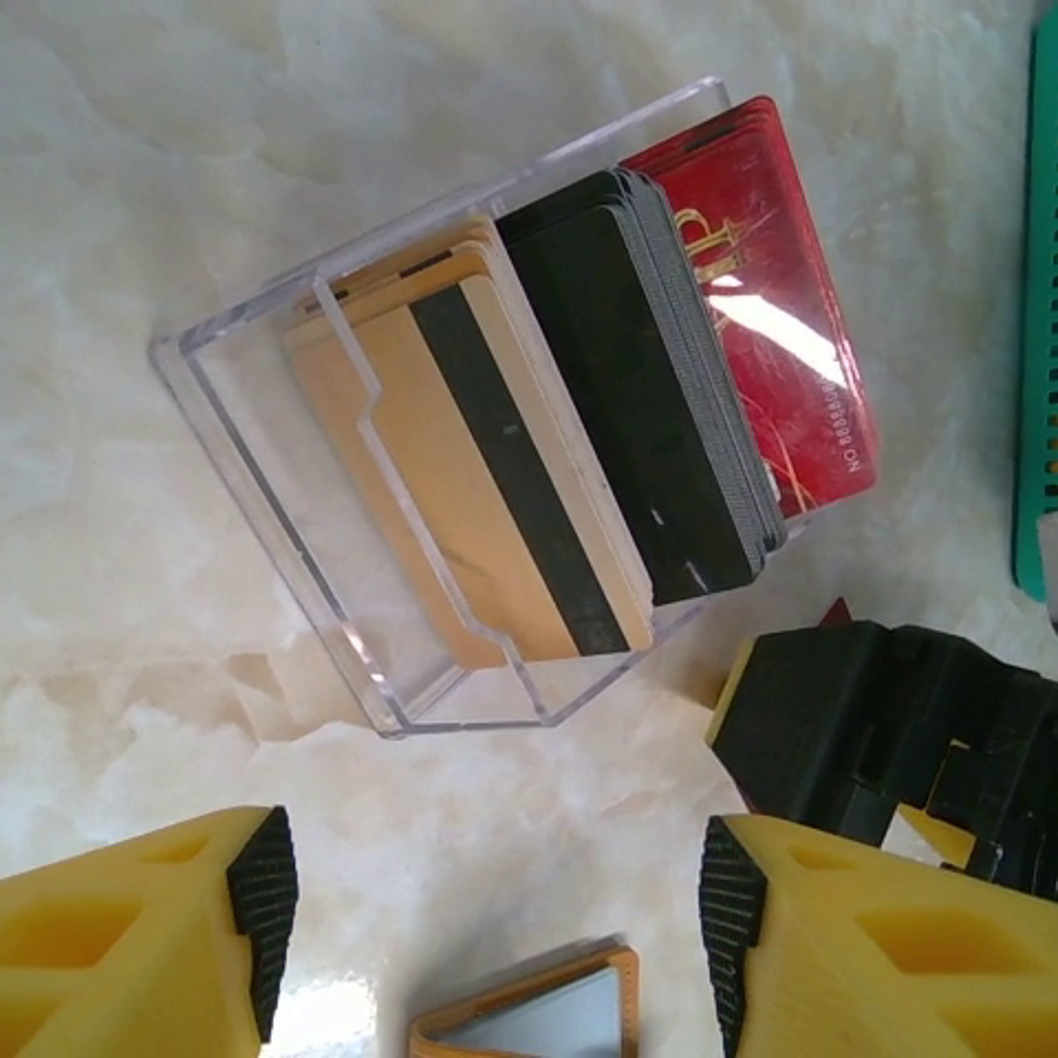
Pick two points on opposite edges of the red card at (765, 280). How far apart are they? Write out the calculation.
True size ≈ 9.1 cm
Edges: (695, 125), (862, 490)
Size in the image = √((862 - 695)² + (490 - 125)²) = 401 px
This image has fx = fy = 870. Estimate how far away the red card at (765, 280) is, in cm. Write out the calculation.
Distance = focal length · true size / size in the image = 870 · 9.1 / 401 = 19.7 cm
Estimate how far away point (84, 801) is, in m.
0.171
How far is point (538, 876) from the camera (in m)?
0.242
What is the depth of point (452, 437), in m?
0.178
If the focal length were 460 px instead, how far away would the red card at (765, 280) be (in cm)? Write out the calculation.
Distance = focal length · true size / size in the image = 460 · 9.1 / 401 = 10.4 cm
